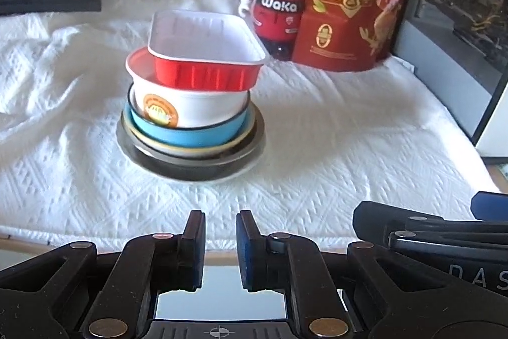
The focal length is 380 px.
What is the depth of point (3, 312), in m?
0.058
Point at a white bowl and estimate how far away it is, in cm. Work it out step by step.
Position in the image: (167, 106)
Endpoints: (132, 76), (228, 119)
Span in the image = √((228 - 132)² + (119 - 76)²) = 105 px
Physical span ≈ 11.1 cm
Distance = focal length · physical span / span in the image = 380 · 11.1 / 105 = 40.2 cm
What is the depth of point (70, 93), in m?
0.536
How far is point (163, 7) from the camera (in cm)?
73.2
